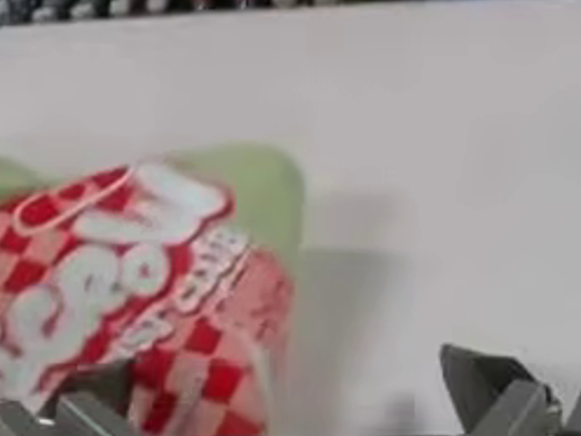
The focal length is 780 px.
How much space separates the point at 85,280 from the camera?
0.277 metres

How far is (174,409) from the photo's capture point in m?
0.234

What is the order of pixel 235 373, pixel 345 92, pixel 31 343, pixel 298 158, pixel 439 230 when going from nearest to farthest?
1. pixel 235 373
2. pixel 31 343
3. pixel 439 230
4. pixel 298 158
5. pixel 345 92

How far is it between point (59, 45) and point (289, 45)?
0.171 m

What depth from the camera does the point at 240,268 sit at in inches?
10.48

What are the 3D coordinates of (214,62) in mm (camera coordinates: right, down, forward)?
(-48, -97, 480)

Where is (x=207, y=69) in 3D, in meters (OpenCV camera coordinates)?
(-0.052, -0.091, 0.475)

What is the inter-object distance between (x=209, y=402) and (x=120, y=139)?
0.693 feet

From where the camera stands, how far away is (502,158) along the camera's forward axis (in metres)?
0.353

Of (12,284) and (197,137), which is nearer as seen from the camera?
(12,284)

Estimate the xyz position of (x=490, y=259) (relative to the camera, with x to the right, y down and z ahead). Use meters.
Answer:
(0.075, 0.015, 0.295)

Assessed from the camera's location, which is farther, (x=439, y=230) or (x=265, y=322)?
(x=439, y=230)

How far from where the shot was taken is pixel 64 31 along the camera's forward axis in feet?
1.852

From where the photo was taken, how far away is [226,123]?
412 millimetres

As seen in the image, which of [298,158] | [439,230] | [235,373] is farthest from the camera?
[298,158]

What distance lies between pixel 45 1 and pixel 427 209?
1239 mm

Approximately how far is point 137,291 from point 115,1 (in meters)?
1.163

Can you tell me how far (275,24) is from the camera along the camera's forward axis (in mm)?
521

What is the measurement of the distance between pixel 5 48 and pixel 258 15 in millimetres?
184

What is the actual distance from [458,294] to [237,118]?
0.180 metres

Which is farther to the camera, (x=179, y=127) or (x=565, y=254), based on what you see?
(x=179, y=127)

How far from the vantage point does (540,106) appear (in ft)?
1.276

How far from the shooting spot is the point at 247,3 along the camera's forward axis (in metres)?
1.273
